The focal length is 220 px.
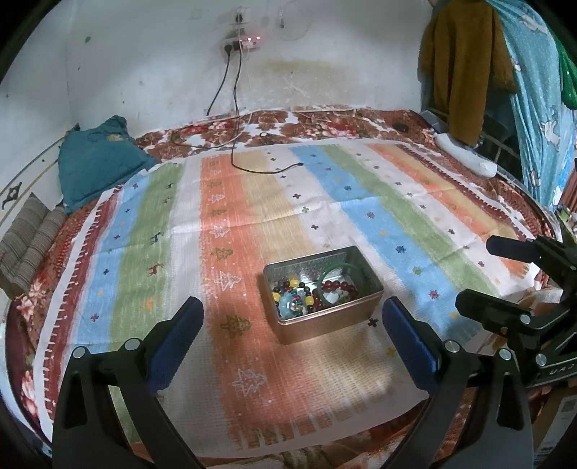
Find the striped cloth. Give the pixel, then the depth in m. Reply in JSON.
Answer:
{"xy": [252, 224], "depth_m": 0.458}

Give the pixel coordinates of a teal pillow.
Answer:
(97, 162)

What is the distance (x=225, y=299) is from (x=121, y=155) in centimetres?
75.7

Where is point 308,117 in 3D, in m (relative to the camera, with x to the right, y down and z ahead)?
(0.079, -0.596, 0.975)

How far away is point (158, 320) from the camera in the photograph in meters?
0.28

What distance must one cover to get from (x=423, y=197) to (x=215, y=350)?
2.110 ft

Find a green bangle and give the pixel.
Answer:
(339, 276)

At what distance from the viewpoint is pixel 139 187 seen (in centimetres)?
56.6

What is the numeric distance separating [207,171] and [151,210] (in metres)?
0.22

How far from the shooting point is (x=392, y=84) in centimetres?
101.4

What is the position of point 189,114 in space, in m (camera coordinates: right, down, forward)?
(-0.514, -0.616, 0.895)

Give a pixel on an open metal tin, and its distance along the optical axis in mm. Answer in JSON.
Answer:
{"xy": [326, 327], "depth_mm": 271}

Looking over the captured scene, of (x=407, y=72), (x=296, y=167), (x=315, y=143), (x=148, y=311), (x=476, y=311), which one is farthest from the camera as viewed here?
(x=407, y=72)

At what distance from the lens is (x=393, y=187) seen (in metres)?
0.60

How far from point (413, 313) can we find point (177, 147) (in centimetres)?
97.1

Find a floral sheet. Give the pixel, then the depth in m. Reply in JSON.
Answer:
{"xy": [325, 126], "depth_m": 0.946}

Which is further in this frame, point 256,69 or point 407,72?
point 407,72

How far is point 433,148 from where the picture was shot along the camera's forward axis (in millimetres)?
939

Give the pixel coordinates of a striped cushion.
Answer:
(29, 238)

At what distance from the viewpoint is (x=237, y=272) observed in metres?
0.36

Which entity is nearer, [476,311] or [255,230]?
[476,311]

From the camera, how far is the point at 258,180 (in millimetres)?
591

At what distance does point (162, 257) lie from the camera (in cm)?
37.7
